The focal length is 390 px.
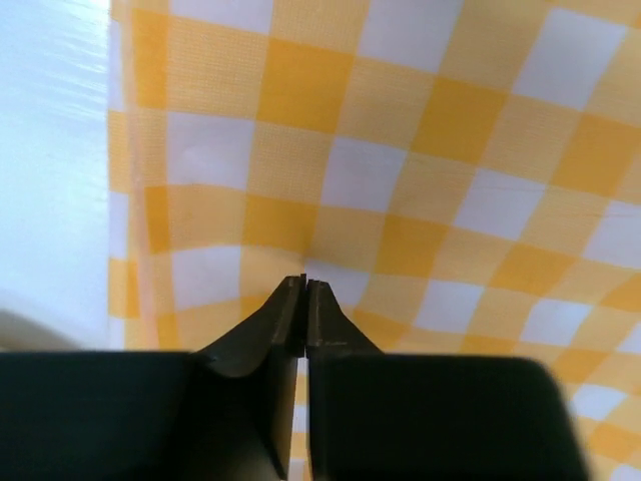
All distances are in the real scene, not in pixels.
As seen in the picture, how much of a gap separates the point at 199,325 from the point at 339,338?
4.14 inches

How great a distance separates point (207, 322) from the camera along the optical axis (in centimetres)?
17.4

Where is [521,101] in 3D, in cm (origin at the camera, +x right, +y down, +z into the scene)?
(6.7, -4.8, 13.1)

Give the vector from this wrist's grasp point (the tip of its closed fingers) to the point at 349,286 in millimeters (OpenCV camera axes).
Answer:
(18, 1, 18)

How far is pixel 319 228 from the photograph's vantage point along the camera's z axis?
0.502 feet

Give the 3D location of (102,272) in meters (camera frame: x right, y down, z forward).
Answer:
(-0.097, 0.012, 0.173)

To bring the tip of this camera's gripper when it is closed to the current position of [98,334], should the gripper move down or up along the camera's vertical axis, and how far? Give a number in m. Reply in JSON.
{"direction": "down", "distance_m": 0.028}

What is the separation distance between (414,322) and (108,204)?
0.138 m

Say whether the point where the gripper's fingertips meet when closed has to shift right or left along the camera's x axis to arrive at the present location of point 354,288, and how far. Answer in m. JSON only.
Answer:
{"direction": "right", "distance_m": 0.020}

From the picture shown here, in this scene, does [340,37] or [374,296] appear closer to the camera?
[340,37]

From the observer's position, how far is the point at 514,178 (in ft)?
0.475

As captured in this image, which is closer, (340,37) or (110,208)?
(340,37)

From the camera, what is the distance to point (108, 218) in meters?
0.158

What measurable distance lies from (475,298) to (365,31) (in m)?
0.117

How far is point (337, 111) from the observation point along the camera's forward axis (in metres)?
0.130

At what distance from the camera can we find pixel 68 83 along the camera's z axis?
130 millimetres

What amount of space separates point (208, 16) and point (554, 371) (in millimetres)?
216

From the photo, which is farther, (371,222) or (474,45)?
(371,222)

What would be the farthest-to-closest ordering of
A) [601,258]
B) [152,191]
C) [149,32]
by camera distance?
[601,258] → [152,191] → [149,32]

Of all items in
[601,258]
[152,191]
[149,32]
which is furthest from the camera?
[601,258]

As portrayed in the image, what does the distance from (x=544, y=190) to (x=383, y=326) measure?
8.6cm

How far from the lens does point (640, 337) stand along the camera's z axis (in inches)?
7.26

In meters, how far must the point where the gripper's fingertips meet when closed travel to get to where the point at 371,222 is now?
0.036

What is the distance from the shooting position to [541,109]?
132mm

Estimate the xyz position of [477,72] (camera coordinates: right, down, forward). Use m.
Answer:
(0.050, -0.055, 0.125)

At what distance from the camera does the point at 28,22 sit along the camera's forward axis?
0.393 feet

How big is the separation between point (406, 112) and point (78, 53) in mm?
108
